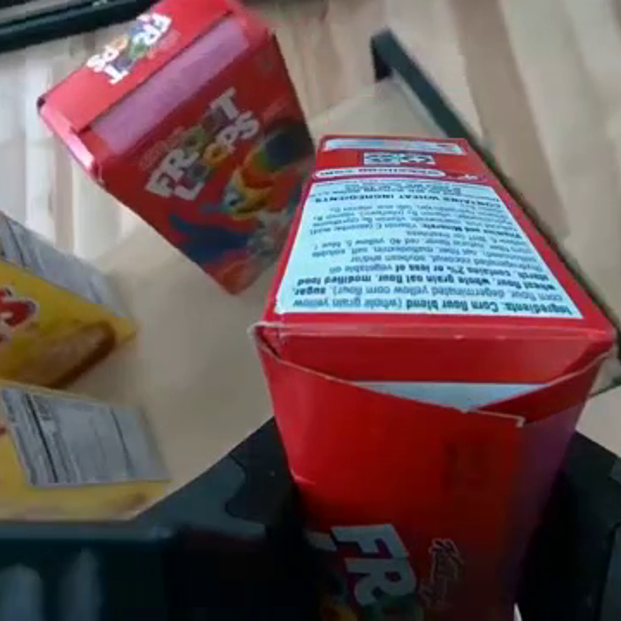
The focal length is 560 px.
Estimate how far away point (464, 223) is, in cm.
8.0
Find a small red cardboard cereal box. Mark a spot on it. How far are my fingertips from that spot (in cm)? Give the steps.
Where the fingertips would meet: pixel (412, 413), depth ≈ 11.0 cm
Small red cardboard cereal box: pixel (430, 328), depth ≈ 5.7 cm
Forward = object depth − fingertip depth = 5.7 − 11.0 = -5.3 cm
Right of the fingertips ≈ -0.3 cm
Down from the fingertips ≈ -1.8 cm
Total distance = √(forward² + right² + down²) = √((-5.3)² + (-0.3)² + (-1.8)²) = 5.6 cm
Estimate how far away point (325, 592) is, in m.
0.078
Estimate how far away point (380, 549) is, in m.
0.071
